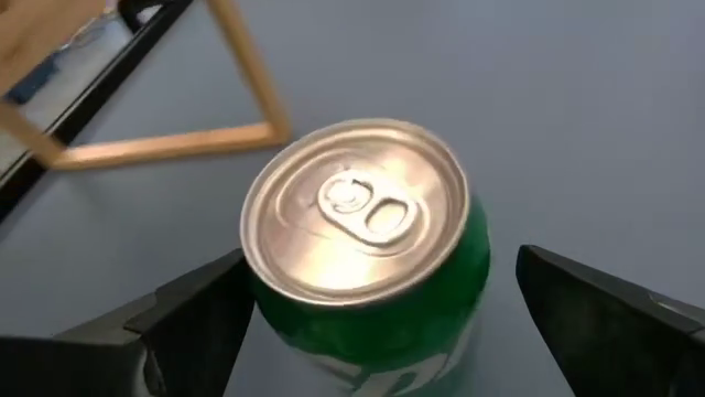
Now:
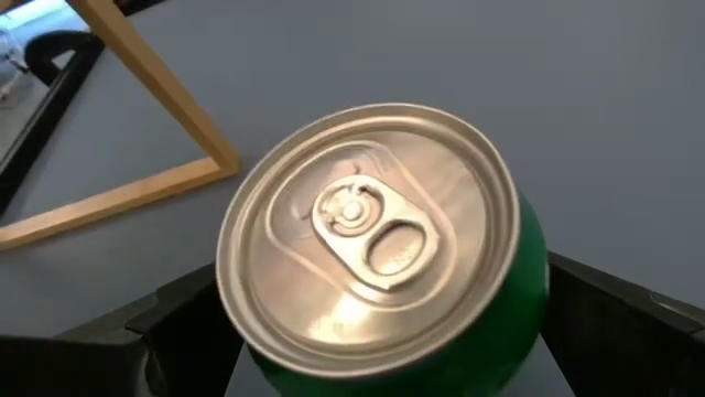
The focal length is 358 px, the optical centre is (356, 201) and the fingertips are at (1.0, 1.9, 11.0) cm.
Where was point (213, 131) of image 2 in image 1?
[272, 99]
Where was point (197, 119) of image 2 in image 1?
[264, 88]
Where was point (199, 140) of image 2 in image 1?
[261, 105]
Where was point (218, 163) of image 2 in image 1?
[272, 130]
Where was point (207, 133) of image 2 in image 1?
[268, 100]
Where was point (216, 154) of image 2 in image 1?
[272, 122]
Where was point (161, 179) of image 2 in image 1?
[217, 135]
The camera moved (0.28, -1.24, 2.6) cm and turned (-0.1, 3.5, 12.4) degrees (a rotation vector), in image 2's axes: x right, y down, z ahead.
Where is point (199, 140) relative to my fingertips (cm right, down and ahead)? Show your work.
In image 1: (261, 105)
Lens distortion: small
With the camera's turn undone = (261, 105) rotated by (0.1, -3.5, -12.4) degrees = (218, 128)
Shift in x = 218 - 199 = 19 px
Pixels from centre = 218 - 356 = -138 px
Depth = (focal length · move right - pixels from centre · move ahead) / shift = (358 · 0.28 - (-138) · 2.6) / 19 = (100.24 - (-358.8)) / 19 = 459.04 / 19 = 24.2 cm
Right of the camera = (x - centre x) · depth / focal length = (199 - 356) · 24.2 / 358 = -10.6 cm
Down from the camera = (y - centre y) · depth / focal length = (140 - 201) · 24.2 / 358 = -4.1 cm
From the fingertips = (right, down, depth) - fingertips = (-10.6, -4.1, 24.2) - (1.0, 1.9, 11.0) = (-11.6, -6.0, 13.2) cm
Would closing now pinch that exact spot? no
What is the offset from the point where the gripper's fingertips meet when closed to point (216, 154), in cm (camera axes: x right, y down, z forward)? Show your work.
In image 1: (272, 122)
Lens distortion: small
With the camera's turn undone = (272, 122) rotated by (0.1, -3.5, -12.4) degrees = (233, 143)
Shift in x = 233 - 216 = 17 px
Pixels from centre = 233 - 356 = -123 px
Depth = (focal length · move right - pixels from centre · move ahead) / shift = (358 · 0.28 - (-123) · 2.6) / 17 = (100.24 - (-319.8)) / 17 = 420.04 / 17 = 24.7 cm
Right of the camera = (x - centre x) · depth / focal length = (216 - 356) · 24.7 / 358 = -9.7 cm
Down from the camera = (y - centre y) · depth / focal length = (154 - 201) · 24.7 / 358 = -3.2 cm
From the fingertips = (right, down, depth) - fingertips = (-9.7, -3.2, 24.7) - (1.0, 1.9, 11.0) = (-10.7, -5.1, 13.7) cm
Would closing now pinch that exact spot? no
